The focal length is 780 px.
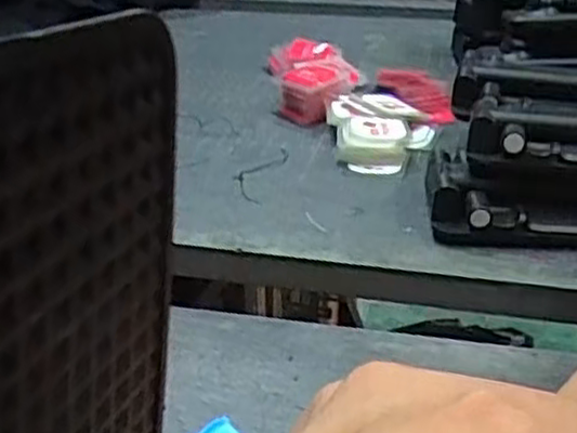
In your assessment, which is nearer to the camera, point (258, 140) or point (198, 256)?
point (198, 256)

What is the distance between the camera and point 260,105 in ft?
1.69

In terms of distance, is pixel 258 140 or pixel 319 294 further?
pixel 258 140

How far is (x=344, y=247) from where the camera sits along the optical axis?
1.177 feet

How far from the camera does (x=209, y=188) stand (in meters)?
0.41

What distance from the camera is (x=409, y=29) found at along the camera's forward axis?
702 millimetres

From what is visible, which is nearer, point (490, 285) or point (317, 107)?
point (490, 285)

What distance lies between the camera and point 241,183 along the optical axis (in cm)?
42.1

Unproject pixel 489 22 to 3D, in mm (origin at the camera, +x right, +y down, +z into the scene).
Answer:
(141, -136, 543)

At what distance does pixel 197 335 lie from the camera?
303 mm

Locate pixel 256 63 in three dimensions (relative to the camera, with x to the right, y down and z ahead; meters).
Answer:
(-0.026, -0.124, 0.627)

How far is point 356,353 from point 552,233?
118 mm

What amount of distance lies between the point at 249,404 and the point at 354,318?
0.322 ft

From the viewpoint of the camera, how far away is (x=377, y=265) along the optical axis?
345 millimetres

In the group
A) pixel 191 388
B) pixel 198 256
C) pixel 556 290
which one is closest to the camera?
pixel 191 388

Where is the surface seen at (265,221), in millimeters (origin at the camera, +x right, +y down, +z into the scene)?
(-11, 2, 383)

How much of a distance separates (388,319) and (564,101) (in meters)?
0.16

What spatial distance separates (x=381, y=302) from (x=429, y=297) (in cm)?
2.1

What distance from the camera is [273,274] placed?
35.7cm

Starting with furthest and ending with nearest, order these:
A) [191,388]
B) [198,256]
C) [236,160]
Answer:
[236,160], [198,256], [191,388]

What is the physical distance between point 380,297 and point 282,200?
0.270 feet

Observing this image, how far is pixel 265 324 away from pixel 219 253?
0.203 feet

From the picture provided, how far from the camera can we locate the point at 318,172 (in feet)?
1.41
